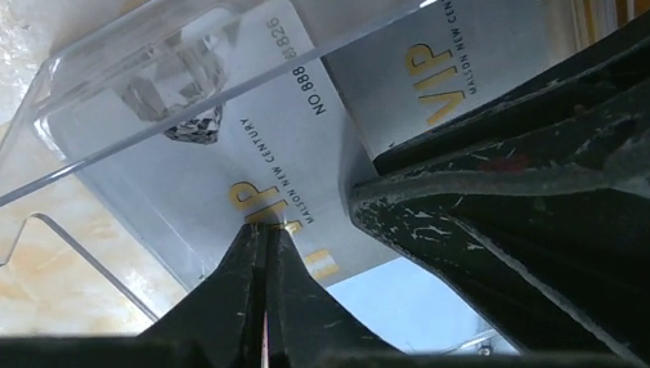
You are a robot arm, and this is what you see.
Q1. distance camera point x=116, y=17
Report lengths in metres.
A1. About 0.135 metres.

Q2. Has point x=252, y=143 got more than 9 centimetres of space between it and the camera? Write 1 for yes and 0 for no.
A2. 1

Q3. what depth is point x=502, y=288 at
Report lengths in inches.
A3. About 4.9 inches.

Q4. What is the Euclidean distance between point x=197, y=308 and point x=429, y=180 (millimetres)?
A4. Roughly 53 millimetres in a straight line.

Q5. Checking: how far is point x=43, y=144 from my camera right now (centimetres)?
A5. About 11.8 centimetres.

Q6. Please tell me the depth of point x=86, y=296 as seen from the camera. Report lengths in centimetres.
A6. Its depth is about 19.6 centimetres.

